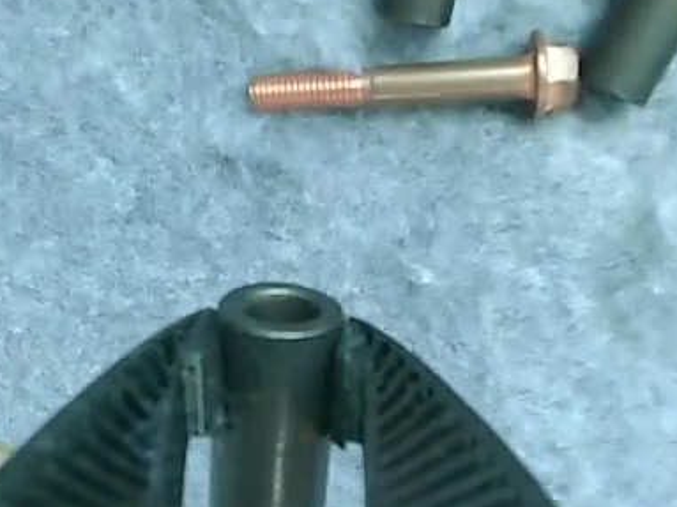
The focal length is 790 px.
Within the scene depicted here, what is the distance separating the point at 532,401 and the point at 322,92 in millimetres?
100

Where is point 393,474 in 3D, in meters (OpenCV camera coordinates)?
(0.006, 0.025, 0.095)

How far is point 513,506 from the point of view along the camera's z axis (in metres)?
0.09

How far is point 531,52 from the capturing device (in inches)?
7.00

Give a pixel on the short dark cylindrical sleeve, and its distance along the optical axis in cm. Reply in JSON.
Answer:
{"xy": [273, 454], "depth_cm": 12.0}

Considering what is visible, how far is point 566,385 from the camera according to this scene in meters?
0.21

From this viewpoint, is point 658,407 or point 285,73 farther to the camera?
point 658,407

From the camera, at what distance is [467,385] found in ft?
0.71

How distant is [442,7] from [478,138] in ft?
0.12

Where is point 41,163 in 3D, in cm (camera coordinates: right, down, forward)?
(-7.6, -2.3, 20.1)

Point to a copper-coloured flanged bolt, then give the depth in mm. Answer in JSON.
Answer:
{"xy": [412, 83], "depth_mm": 181}

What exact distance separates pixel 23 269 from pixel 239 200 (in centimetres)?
6.2

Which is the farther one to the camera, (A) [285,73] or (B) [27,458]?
(A) [285,73]

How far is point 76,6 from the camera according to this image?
186mm

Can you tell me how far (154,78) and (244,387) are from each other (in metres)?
0.10

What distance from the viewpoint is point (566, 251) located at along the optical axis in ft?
0.66

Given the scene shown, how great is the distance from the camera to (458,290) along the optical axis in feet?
0.68

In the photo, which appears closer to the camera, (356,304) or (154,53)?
(154,53)

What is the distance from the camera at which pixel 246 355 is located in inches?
4.56
